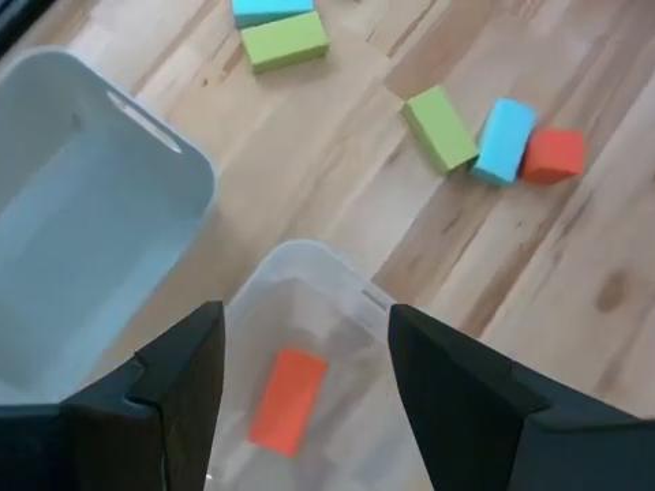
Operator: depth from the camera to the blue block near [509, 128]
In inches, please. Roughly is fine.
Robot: The camera is 13 in from the blue block near [509, 128].
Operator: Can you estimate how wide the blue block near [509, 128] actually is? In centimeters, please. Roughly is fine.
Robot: Approximately 3 cm.
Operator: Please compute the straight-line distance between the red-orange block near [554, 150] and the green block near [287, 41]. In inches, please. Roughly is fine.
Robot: Just about 8 in.
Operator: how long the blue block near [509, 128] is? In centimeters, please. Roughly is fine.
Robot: I'd put the blue block near [509, 128] at 7 cm.
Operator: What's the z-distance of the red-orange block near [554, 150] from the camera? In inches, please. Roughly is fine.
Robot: I'd say 12 in.
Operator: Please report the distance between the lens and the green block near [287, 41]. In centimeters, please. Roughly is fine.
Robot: The depth is 33 cm.
